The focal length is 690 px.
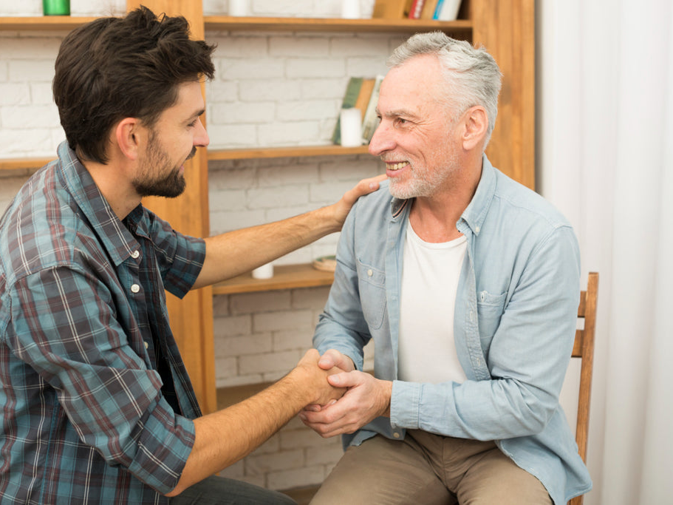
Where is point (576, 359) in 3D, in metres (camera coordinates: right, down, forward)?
(0.88, 0.39, 2.53)

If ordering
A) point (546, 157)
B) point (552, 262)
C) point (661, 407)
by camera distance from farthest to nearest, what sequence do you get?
point (546, 157), point (661, 407), point (552, 262)

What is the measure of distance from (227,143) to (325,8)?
0.72 meters

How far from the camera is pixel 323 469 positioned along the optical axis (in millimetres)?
3273

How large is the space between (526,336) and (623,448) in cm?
94

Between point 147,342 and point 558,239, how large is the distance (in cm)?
101

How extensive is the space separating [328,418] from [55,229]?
0.74 metres

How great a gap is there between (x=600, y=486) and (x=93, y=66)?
6.71ft

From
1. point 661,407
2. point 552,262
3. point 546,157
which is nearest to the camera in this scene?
point 552,262

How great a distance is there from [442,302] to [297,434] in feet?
5.61

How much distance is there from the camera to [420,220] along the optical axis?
1.83m

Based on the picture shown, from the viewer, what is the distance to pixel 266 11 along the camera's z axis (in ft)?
9.63

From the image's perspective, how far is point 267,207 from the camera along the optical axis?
304cm

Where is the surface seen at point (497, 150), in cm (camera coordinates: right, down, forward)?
(66, -42, 285)

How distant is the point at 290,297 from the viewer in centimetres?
316

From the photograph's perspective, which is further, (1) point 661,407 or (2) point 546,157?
(2) point 546,157

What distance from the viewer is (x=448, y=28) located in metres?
2.86

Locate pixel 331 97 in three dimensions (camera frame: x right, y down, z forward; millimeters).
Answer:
(-23, -682, 3057)

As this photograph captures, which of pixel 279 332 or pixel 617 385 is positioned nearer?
pixel 617 385

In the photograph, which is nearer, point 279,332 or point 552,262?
point 552,262

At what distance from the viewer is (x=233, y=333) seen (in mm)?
3093

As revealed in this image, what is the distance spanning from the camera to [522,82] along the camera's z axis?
279 centimetres

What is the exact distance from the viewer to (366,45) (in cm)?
307
